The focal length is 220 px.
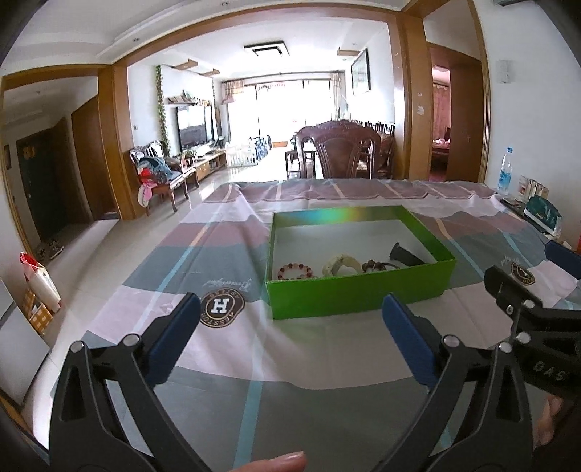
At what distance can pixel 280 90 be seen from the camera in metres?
4.924

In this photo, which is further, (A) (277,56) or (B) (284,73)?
(B) (284,73)

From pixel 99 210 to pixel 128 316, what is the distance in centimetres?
402.6

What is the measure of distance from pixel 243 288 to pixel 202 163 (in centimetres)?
400.9

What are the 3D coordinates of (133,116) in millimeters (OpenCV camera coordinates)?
(-2381, -1718, 2405)

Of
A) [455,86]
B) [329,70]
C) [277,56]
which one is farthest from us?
[329,70]

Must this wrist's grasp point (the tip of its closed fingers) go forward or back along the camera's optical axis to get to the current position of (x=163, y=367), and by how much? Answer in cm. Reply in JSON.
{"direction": "back", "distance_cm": 6.6}

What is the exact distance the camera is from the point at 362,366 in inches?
8.62

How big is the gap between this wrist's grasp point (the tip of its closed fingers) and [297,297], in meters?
0.152

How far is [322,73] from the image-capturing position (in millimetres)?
4679

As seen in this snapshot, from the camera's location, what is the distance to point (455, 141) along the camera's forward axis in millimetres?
2502

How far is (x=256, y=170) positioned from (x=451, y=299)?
436.0cm

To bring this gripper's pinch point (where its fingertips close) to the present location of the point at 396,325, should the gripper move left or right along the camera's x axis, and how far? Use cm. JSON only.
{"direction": "right", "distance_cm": 5.0}

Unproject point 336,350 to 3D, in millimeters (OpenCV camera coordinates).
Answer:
(56, 150, 244)

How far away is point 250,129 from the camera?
17.713 feet

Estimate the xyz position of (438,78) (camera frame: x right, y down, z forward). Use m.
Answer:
(3.740, -3.861, 3.741)

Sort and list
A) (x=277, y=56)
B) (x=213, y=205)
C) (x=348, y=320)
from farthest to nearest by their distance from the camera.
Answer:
(x=277, y=56)
(x=213, y=205)
(x=348, y=320)

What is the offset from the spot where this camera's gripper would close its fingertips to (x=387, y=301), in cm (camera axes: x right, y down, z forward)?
(5.0, 0.3, -2.6)

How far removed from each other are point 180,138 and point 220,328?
4469 mm

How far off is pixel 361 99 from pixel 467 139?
2213mm

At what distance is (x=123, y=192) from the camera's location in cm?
251.9

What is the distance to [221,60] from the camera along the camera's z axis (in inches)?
137.23

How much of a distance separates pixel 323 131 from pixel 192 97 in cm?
434.9

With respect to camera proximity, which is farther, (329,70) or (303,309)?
(329,70)

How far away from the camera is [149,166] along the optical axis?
8.270 feet

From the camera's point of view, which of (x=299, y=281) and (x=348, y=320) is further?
(x=348, y=320)

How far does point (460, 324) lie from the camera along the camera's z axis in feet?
0.780
